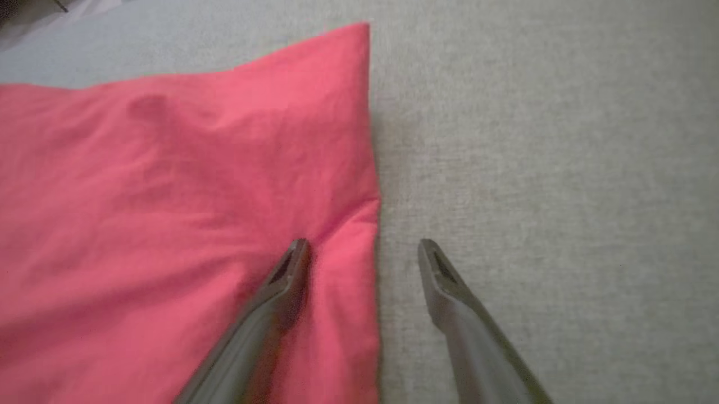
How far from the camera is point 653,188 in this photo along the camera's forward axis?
108mm

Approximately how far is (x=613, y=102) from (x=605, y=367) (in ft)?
0.381

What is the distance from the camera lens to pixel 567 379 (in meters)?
0.092

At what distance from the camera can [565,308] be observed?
9.8 centimetres

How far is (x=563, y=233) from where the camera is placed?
0.347 ft

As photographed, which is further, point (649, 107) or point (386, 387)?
point (649, 107)

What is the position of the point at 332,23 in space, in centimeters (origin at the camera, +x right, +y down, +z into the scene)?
(-1.7, -12.2, 16.5)

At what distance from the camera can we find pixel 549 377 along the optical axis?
92mm

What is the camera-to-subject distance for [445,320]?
82 millimetres

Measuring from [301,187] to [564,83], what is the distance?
135 millimetres

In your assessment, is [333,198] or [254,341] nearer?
[254,341]

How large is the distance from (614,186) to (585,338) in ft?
0.206

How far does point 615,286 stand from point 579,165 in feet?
0.165

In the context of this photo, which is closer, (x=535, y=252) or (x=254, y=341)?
(x=254, y=341)

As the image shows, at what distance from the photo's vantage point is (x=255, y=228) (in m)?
0.114

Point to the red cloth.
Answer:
[169,196]

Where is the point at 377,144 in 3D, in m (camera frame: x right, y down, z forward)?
(0.008, -0.037, 0.127)

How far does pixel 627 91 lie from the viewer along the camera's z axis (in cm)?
12.6
